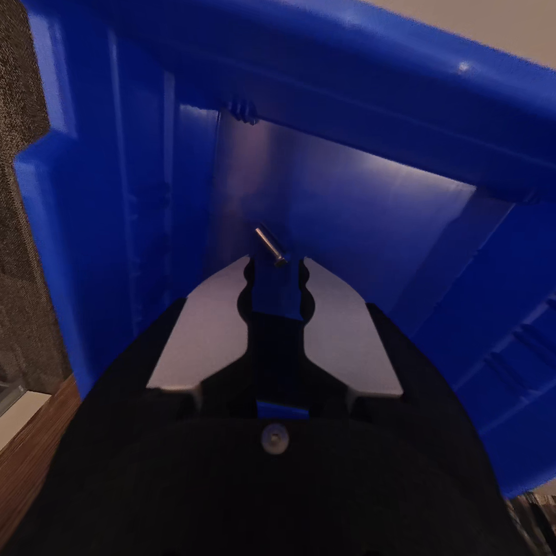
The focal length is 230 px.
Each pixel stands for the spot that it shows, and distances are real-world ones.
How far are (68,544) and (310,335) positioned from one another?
6.5cm

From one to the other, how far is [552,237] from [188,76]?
0.611 ft

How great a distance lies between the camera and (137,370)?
66mm

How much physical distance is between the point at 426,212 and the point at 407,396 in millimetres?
128

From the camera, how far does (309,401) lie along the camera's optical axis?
13.5 cm

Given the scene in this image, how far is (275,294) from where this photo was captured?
7.28 inches

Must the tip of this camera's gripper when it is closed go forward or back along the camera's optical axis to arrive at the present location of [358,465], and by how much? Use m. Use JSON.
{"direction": "back", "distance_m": 0.098}

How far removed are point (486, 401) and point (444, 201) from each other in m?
0.123

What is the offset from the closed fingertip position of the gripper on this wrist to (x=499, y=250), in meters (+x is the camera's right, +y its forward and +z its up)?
(0.140, 0.003, 0.008)

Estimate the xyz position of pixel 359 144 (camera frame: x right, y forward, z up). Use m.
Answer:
(0.040, 0.115, 0.066)

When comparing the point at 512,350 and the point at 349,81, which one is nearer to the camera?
the point at 349,81

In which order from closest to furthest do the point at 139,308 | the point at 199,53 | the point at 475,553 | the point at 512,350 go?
1. the point at 475,553
2. the point at 199,53
3. the point at 139,308
4. the point at 512,350

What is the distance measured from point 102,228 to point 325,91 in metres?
0.073

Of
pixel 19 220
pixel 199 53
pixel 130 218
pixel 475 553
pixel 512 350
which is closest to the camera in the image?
pixel 475 553

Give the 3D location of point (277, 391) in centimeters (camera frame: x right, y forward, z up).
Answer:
(0.0, 13.6, -6.6)

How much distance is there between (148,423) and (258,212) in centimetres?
12.5

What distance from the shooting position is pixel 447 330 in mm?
171

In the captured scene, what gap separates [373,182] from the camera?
141 millimetres

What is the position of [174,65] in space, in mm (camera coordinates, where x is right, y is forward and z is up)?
(-32, 72, 65)

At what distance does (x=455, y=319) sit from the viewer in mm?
167

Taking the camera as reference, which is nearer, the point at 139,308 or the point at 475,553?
the point at 475,553

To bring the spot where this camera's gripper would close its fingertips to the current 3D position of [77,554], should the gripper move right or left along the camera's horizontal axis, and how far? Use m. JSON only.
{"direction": "left", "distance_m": 0.030}

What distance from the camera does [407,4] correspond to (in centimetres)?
10.5

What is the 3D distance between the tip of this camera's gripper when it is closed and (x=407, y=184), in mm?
91

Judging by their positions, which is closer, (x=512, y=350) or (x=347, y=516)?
(x=347, y=516)

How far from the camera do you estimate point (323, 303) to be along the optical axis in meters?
0.093

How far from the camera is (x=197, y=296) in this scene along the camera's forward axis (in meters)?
0.094
